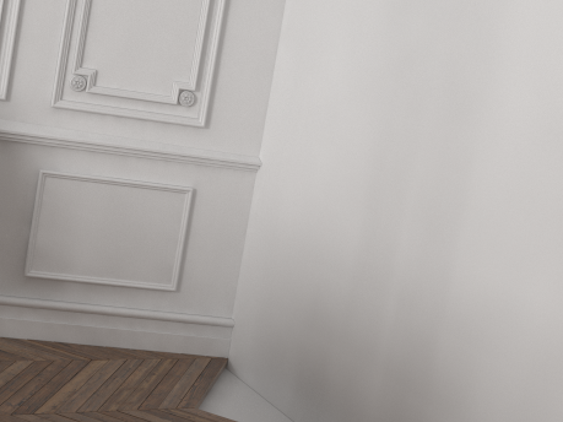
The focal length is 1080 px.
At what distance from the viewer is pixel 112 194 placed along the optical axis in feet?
13.4

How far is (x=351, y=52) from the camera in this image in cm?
375

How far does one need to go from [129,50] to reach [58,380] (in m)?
1.21

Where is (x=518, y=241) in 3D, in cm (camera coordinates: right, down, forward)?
(65, 8, 308)

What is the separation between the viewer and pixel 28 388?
3.65 m

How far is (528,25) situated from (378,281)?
3.22ft

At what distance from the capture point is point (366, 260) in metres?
3.64

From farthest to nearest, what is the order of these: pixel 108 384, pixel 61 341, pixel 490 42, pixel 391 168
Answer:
pixel 61 341 → pixel 108 384 → pixel 391 168 → pixel 490 42

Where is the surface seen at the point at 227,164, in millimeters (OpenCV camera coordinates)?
(-207, -177, 4175)

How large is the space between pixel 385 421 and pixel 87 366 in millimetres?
1111

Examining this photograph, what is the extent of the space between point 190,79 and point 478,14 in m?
1.25

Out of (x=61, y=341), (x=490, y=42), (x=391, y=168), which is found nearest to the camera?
(x=490, y=42)

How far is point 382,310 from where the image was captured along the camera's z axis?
3564 millimetres

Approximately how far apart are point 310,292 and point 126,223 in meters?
0.76

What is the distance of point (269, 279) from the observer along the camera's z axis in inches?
162

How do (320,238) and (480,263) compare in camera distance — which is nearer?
(480,263)

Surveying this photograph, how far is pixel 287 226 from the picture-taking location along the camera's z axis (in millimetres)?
4035

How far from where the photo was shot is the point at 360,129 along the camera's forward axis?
3691 mm

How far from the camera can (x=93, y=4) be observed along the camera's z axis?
391 cm

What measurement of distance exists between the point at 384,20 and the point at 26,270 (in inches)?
63.6

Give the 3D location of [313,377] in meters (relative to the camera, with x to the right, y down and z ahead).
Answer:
(0.10, 0.57, 3.87)

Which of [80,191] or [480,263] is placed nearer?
[480,263]

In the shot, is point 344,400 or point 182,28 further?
point 182,28
